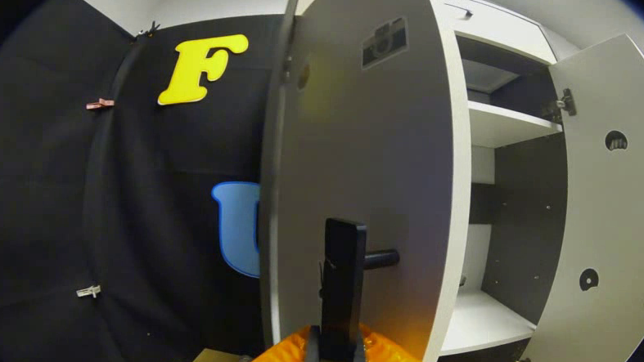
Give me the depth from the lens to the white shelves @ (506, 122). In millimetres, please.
The white shelves @ (506, 122) sits about 390 mm away.
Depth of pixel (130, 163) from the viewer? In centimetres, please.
Its depth is about 69.6 cm.
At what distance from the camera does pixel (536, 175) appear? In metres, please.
Roughly 0.427 m from the viewpoint.
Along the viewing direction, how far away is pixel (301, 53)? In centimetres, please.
Roughly 30.5 cm from the viewpoint.
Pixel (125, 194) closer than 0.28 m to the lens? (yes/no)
No.
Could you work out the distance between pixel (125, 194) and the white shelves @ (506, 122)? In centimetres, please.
I'd say 104.4 cm.
